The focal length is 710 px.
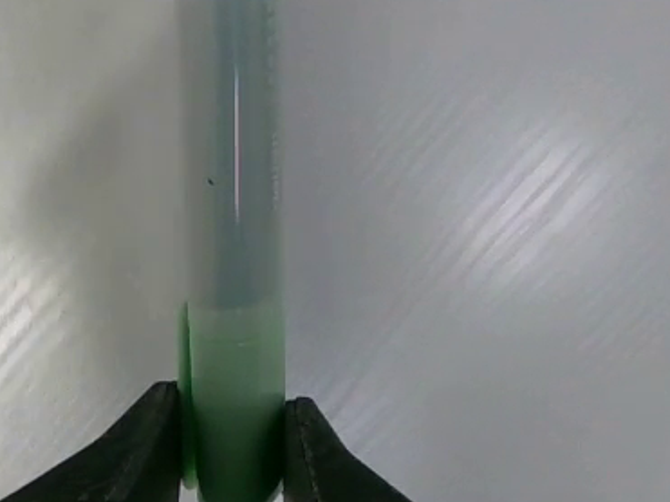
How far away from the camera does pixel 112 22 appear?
17.4 cm

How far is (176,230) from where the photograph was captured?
184mm

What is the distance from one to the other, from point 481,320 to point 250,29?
10.4 centimetres

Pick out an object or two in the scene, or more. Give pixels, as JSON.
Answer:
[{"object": "pastel marker", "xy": [233, 300]}]

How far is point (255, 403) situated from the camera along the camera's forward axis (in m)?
0.136

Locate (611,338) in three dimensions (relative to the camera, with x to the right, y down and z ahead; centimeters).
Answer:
(8.5, 2.7, 22.6)

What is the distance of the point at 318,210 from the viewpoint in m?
0.194

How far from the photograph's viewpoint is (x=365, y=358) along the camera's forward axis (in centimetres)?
20.4

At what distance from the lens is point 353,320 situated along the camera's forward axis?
0.660 feet

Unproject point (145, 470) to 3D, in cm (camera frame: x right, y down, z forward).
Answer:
(-2.6, 3.0, 9.4)

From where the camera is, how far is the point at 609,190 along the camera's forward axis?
21.8 cm

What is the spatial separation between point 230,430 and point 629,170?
14.7 centimetres

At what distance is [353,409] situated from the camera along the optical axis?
20.5 cm

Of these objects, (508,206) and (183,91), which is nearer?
(183,91)

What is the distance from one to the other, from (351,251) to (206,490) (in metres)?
0.084

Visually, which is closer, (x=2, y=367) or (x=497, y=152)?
(x=2, y=367)

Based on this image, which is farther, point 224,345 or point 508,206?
point 508,206

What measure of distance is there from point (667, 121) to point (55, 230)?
17.6 cm
